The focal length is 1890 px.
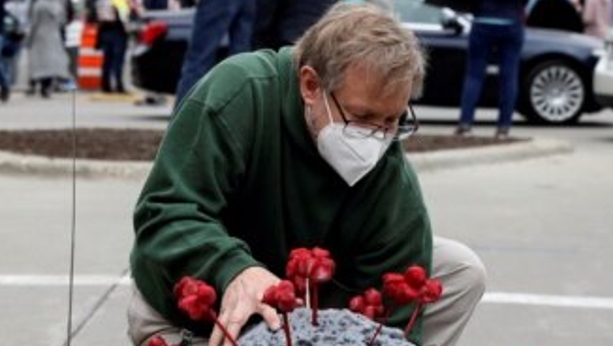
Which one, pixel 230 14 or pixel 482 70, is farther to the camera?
pixel 482 70

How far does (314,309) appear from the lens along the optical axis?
3.71 metres

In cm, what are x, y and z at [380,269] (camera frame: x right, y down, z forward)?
(18, 23, 448)

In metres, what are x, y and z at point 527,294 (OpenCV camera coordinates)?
(1.00, 0.55, 8.59)

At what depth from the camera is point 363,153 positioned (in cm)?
414

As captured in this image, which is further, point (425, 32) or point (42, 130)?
point (425, 32)

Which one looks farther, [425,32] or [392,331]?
[425,32]

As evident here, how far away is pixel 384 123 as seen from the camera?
4.08 metres

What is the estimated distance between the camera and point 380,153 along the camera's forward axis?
4160mm

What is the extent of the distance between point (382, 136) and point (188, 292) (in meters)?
0.63

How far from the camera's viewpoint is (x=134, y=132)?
1582cm

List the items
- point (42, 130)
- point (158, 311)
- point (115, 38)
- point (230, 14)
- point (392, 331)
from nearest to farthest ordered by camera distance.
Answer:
point (392, 331), point (158, 311), point (230, 14), point (42, 130), point (115, 38)

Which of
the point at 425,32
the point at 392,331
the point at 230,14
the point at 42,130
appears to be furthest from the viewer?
the point at 425,32

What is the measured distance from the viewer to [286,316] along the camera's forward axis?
3.61m

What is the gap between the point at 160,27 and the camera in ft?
64.6

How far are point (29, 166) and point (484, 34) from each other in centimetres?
531

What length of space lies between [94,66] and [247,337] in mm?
23633

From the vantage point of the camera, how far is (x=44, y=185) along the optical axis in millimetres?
12982

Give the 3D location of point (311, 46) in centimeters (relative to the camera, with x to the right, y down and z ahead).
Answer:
(1, -28, 413)

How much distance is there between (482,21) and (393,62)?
1324 cm

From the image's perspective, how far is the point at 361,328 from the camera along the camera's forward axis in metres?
3.71

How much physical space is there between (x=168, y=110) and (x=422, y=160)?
8.99 m

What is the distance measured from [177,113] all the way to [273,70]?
0.79 ft
